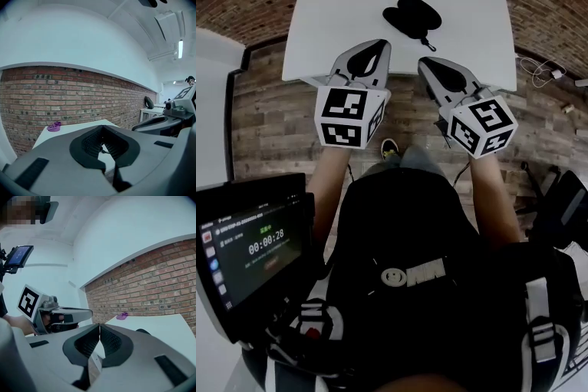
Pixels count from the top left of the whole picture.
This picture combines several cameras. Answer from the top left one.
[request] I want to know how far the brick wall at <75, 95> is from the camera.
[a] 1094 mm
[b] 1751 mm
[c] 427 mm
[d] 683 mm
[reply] d
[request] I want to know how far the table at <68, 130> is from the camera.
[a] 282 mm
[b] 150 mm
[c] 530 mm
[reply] c
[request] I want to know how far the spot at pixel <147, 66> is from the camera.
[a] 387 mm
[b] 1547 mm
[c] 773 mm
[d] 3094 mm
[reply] b
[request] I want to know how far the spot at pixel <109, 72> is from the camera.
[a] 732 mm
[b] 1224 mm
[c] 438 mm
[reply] a
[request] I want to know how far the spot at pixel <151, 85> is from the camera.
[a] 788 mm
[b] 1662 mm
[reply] b
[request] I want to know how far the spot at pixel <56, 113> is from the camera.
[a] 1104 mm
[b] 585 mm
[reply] b
